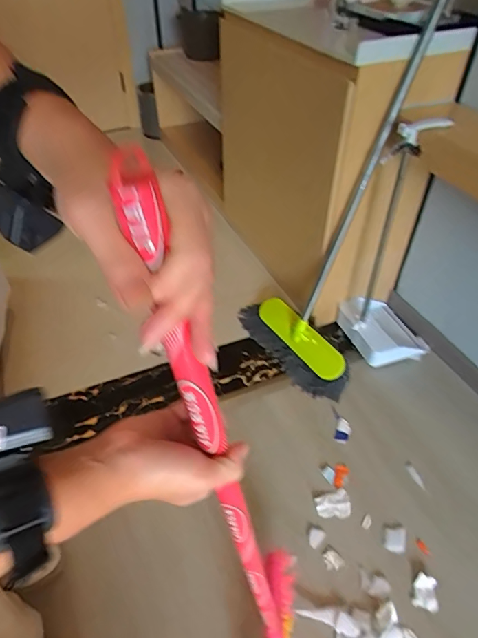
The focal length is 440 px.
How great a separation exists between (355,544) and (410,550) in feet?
0.425

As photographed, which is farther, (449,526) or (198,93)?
(198,93)

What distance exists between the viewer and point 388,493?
1118mm

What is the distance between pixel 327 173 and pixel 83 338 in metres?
0.958

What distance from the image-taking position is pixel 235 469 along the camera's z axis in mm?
323

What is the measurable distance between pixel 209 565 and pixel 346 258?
965 mm

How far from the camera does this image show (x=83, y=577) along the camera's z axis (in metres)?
0.986

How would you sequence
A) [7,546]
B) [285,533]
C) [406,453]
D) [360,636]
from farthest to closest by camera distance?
1. [406,453]
2. [285,533]
3. [360,636]
4. [7,546]

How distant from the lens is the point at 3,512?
0.249 m

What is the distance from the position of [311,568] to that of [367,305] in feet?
2.671

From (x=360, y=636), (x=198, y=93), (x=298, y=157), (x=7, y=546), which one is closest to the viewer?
(x=7, y=546)

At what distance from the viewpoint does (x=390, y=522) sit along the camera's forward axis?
1069 mm

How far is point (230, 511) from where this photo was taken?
398 millimetres

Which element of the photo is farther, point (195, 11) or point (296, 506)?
point (195, 11)

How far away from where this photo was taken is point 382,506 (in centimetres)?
109.1

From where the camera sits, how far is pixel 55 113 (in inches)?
9.80

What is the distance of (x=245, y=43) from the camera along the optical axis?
135.3 centimetres

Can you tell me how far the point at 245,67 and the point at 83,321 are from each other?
0.997 m

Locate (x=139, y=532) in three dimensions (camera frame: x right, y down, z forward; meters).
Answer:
(-0.228, 0.492, 1.013)

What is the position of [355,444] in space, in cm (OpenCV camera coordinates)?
(32.5, 34.9, 121.6)

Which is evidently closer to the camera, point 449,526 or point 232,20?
point 449,526

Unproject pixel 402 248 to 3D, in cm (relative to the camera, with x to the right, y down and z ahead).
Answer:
(50.7, -21.9, 135.3)

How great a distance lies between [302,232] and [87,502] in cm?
127.4
